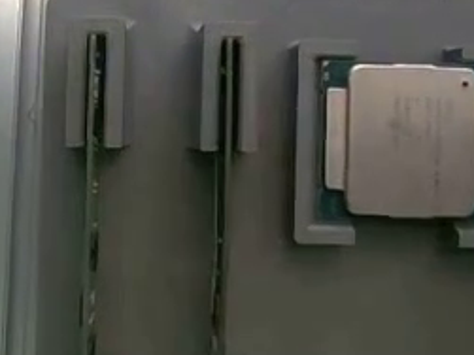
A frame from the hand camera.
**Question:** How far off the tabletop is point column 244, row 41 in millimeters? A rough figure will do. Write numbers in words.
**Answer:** Thirty-two millimetres

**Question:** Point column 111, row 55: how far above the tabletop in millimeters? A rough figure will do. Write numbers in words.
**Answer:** Thirty millimetres

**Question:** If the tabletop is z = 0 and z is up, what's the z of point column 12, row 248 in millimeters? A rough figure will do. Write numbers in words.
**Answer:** Zero millimetres

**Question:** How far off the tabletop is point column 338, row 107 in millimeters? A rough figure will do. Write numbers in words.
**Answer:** Twenty-one millimetres

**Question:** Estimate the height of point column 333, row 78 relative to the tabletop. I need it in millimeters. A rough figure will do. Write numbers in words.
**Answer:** Twenty millimetres

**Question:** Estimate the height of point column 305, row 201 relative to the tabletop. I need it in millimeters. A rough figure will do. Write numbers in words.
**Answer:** Nineteen millimetres

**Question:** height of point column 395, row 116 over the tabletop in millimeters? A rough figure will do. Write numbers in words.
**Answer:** Twenty-three millimetres

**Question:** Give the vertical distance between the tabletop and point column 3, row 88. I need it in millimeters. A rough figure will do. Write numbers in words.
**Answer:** Zero millimetres

